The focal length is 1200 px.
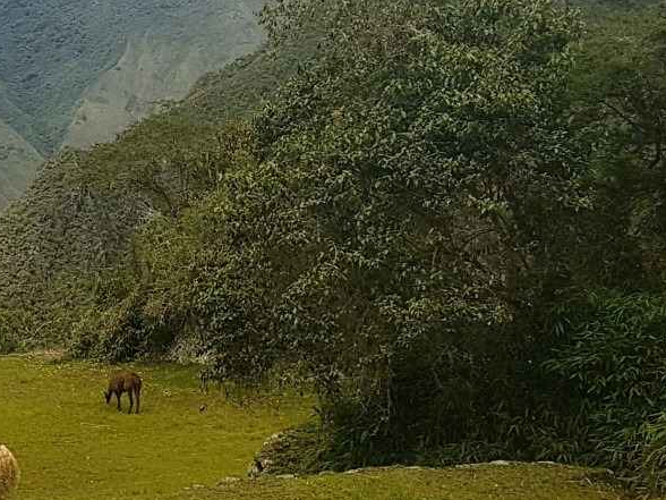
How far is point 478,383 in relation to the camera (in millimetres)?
17789

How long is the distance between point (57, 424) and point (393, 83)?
931 cm

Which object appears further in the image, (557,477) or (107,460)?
(107,460)

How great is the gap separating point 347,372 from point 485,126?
12.9ft

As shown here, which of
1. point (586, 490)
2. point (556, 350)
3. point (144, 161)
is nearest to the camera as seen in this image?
point (586, 490)

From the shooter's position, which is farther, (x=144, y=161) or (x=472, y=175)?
(x=144, y=161)

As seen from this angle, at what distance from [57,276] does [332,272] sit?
4260 cm

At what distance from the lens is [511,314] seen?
55.8 ft

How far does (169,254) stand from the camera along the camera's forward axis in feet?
107

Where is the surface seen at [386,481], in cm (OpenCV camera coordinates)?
(57, 262, 1397)

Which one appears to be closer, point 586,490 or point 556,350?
point 586,490

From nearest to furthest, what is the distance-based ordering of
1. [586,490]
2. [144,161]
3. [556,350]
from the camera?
1. [586,490]
2. [556,350]
3. [144,161]

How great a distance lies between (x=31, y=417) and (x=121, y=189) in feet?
73.8

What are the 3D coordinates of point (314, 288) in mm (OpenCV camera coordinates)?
(-288, 512, 16441)

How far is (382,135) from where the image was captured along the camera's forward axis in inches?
656

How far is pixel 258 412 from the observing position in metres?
23.8

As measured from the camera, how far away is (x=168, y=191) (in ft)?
143

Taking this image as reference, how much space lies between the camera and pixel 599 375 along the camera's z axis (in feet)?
55.4

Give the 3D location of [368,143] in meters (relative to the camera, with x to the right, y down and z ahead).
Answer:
(0.46, -1.49, 16.63)

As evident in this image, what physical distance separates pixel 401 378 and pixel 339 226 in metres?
2.70

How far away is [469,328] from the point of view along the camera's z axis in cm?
1667

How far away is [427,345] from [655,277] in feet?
14.9

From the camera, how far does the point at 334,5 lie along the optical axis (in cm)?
2064
